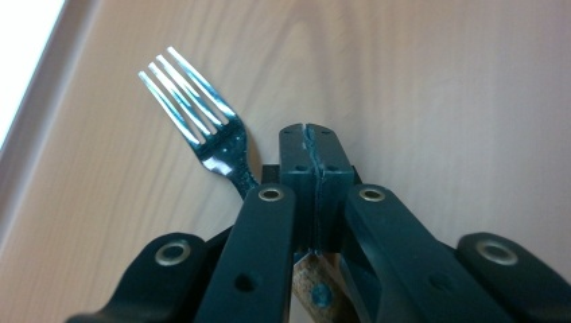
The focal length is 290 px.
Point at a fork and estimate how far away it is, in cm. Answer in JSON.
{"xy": [217, 139], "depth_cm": 12.4}
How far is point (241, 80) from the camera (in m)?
0.13
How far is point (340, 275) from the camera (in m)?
0.09
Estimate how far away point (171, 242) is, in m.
0.06
